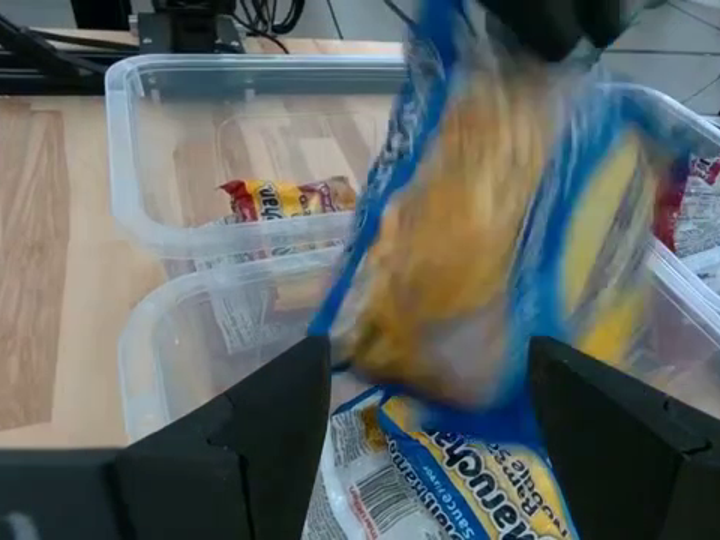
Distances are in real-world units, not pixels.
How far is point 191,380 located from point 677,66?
14.192 feet

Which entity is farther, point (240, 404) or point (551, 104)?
point (551, 104)

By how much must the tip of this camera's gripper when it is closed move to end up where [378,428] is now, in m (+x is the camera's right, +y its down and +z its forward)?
(-0.006, 0.063, 0.143)

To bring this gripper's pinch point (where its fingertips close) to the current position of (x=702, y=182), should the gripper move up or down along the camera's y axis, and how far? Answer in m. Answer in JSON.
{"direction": "up", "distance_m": 0.075}

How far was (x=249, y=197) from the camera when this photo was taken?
361mm

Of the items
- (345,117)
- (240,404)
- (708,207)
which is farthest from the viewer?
(345,117)

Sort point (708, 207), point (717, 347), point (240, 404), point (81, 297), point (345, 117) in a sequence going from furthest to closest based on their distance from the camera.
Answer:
1. point (345, 117)
2. point (81, 297)
3. point (708, 207)
4. point (717, 347)
5. point (240, 404)

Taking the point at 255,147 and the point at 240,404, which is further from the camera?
the point at 255,147

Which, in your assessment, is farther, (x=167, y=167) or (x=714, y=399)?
(x=167, y=167)

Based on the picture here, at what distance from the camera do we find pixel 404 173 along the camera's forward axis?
0.157 meters

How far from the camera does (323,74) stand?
0.378 metres

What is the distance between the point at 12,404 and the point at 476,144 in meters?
0.320

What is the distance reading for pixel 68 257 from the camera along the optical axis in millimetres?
397

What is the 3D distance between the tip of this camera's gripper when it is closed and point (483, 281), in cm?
6.0

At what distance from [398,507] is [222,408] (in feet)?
0.604

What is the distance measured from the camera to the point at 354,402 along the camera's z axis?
0.267 metres

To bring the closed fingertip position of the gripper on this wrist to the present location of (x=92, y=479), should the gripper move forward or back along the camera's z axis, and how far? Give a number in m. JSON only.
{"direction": "back", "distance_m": 0.074}

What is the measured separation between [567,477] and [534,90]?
0.374ft

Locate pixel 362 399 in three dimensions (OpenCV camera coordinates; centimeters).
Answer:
(0.2, 7.2, 26.8)

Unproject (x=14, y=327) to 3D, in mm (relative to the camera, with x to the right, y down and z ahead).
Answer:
(-241, 40, 346)

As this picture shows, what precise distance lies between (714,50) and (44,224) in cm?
496.0

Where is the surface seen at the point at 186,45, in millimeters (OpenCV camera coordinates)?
(-195, -253, 557)

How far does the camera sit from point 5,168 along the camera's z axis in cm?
46.6

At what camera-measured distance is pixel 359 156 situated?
0.549 m

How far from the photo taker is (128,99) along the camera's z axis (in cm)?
29.2

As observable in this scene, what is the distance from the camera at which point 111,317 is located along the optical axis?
36.1cm

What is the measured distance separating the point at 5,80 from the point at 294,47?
1.220 feet
